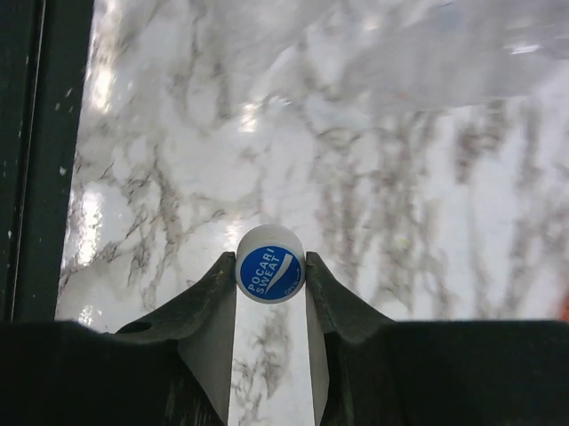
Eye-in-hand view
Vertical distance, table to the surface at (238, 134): 0 millimeters.
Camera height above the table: 323 millimeters.
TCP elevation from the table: 183 millimeters.
